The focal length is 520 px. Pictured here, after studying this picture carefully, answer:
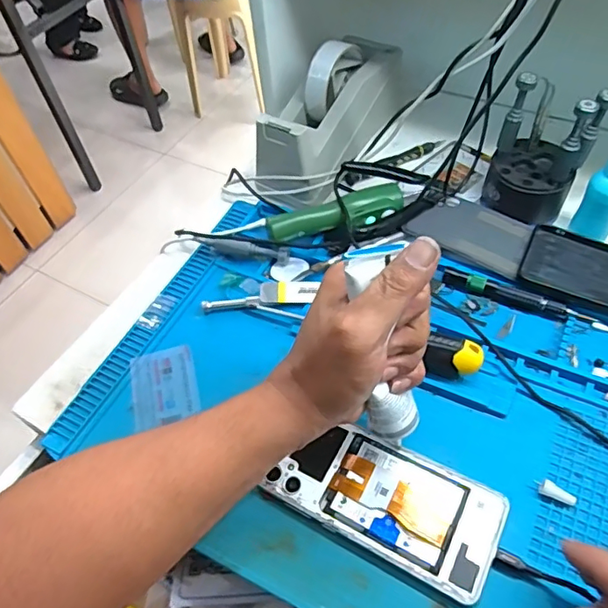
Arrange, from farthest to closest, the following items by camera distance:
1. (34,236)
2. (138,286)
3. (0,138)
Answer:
(34,236), (0,138), (138,286)

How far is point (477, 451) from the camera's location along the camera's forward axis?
1.288 ft

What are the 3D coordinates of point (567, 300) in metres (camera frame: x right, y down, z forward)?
(0.230, -0.003, 0.457)

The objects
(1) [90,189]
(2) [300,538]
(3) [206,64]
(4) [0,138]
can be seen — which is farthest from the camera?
(3) [206,64]

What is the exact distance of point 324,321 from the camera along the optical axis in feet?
0.992

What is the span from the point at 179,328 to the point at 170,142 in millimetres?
1665

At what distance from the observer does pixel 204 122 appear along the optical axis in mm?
1983

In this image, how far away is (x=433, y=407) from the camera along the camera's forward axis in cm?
41.1

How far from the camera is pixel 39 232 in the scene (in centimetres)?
161.9

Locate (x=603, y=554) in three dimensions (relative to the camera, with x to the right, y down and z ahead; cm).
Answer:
(16.3, 13.7, 28.6)

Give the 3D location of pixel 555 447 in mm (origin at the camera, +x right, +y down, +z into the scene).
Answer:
(189, 107, 392)

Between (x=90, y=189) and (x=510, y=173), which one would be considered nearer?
(x=510, y=173)

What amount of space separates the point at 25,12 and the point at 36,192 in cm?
48.1

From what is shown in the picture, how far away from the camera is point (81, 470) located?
1.026ft

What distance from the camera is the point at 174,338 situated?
47.4 cm

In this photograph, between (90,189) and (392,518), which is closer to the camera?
(392,518)

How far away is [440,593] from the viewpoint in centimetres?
33.4

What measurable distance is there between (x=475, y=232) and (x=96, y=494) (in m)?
0.394

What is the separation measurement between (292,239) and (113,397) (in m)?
0.216

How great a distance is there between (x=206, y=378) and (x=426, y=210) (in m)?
0.268

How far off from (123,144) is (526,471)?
1.977 m

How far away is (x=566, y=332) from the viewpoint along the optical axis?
0.444 m
